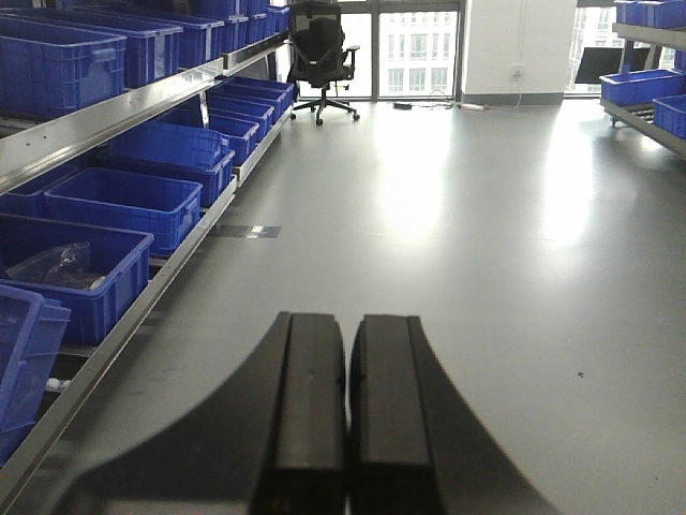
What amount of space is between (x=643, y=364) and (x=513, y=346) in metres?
0.363

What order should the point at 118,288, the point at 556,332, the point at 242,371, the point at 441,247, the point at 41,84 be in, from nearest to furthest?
the point at 242,371 < the point at 41,84 < the point at 118,288 < the point at 556,332 < the point at 441,247

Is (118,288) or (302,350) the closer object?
(302,350)

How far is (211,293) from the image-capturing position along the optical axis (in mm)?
2004

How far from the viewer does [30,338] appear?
3.070ft

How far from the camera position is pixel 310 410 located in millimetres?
87

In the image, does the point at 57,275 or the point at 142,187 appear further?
the point at 142,187

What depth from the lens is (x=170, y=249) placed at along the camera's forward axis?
1.625m

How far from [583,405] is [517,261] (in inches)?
33.71

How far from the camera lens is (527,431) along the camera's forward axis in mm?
1360

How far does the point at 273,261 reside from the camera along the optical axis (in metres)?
2.266

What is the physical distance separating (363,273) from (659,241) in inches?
52.56

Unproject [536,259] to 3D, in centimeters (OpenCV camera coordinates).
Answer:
(86.2, 10.1, 221.7)

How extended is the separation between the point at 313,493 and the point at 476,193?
3.103m

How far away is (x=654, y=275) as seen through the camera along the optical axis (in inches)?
81.88

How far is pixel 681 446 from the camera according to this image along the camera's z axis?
1.216 m

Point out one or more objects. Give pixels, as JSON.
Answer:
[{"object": "clear plastic bag", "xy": [59, 267]}]

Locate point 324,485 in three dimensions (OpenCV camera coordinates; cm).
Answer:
(-0.1, 3.6, 7.6)
